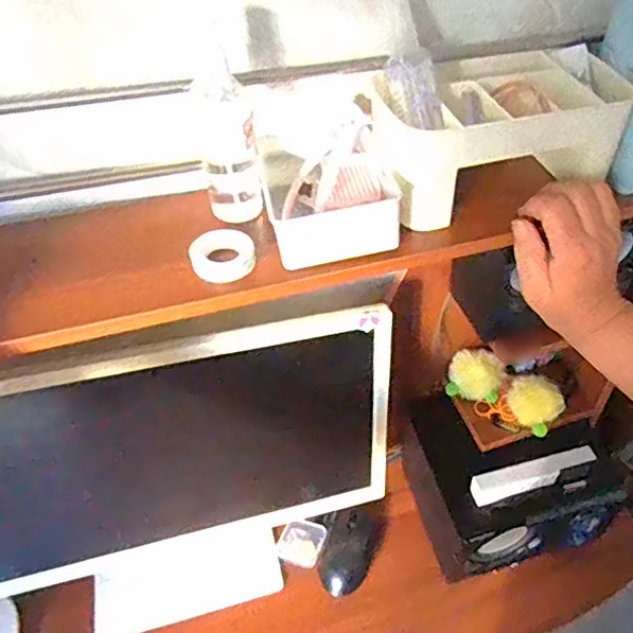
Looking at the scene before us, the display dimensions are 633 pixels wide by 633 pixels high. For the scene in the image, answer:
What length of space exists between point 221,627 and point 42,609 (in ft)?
0.694

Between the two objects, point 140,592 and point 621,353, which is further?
point 140,592

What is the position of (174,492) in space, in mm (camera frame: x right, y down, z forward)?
(-164, 210, 747)

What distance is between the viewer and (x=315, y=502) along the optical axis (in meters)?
0.774

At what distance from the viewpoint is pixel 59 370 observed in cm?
53.5

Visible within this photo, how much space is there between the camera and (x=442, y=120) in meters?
0.451

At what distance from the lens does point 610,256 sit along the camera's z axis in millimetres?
468

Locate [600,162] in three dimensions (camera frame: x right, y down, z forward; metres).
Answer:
(0.237, -0.128, 0.494)

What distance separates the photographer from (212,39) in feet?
1.565

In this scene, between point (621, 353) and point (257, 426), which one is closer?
point (621, 353)

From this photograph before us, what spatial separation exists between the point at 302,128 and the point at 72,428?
1.367 ft

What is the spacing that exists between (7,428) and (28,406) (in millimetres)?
31

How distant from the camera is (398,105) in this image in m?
0.472

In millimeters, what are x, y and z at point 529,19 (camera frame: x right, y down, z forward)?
(181, -250, 517)

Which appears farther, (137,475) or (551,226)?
(137,475)

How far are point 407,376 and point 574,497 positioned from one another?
253 mm

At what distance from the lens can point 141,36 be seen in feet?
1.533

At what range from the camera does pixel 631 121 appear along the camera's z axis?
0.486 metres

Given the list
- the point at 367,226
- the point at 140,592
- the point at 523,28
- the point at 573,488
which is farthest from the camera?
the point at 140,592

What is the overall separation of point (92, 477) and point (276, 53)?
0.497 metres

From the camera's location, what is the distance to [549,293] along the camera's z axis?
0.478m

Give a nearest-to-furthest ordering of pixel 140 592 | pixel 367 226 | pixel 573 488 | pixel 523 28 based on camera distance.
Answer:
pixel 367 226 < pixel 523 28 < pixel 573 488 < pixel 140 592

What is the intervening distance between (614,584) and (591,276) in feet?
1.600
